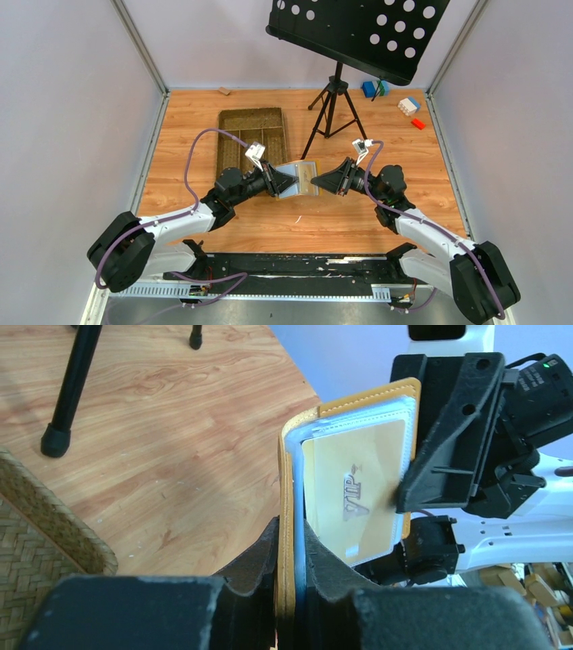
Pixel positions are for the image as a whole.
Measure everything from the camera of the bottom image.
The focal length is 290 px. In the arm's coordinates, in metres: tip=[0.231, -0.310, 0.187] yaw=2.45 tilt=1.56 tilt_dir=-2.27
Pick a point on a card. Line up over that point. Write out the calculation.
Card: pixel (351, 487)
Spot straight below the gripper: (288, 524)
Offset right in the picture ≈ 0.019 m
Offset up in the picture ≈ 0.017 m
Picture right, in the arm's axes = (cos(yaw), sin(yaw)) = (cos(2.45), sin(2.45)) = (-0.770, 0.638)
Picture up, in the arm's axes = (-sin(yaw), cos(yaw)) = (-0.638, -0.770)
Move = offset right × picture right + offset up × picture up = 0.019 × (-0.770, 0.638) + 0.017 × (-0.638, -0.770) = (-0.025, -0.001) m
Goal = tip + move = (0.231, -0.310) + (-0.025, -0.001) = (0.206, -0.311) m
Length of the move = √((-0.025)² + (-0.001)²) = 0.025 m
Lined up before the move (within 0.02 m)? 0.025 ≥ 0.02, so no
